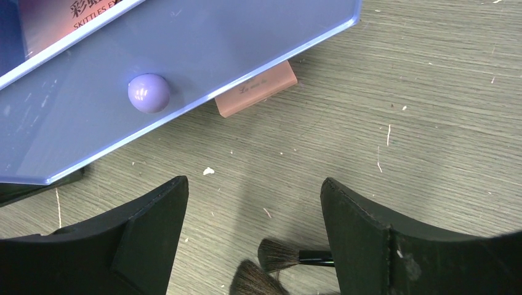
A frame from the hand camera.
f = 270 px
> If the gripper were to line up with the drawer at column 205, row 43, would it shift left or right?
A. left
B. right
A. left
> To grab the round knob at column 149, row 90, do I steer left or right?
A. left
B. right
A. left
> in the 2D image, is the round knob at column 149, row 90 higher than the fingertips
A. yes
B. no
A. yes
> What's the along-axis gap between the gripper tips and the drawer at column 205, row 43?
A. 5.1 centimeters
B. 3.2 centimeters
B. 3.2 centimeters
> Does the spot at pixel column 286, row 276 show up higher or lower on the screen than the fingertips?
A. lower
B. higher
A. lower
